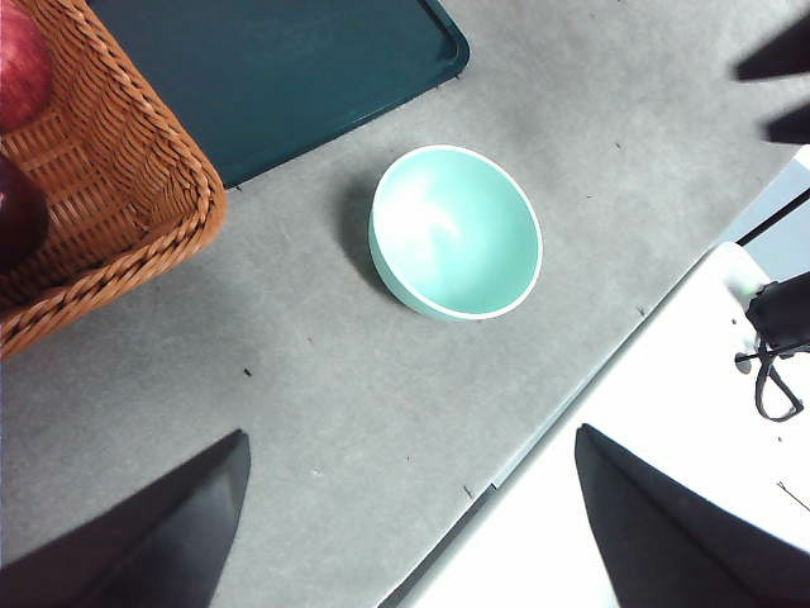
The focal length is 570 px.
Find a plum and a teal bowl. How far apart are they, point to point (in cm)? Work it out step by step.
Plum: at (19, 209), depth ≈ 26.7 cm
Teal bowl: at (456, 233), depth ≈ 43.1 cm
Offset in the image plane ≈ 21.4 cm
Depth offset = 43.1 − 26.7 = 16.4 cm
Distance = √(offset in the image plane² + depth offset²) = √(21.4² + 16.4²) = 27.0 cm
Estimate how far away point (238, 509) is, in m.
0.116
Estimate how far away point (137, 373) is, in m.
0.320
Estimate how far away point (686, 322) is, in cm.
48.3
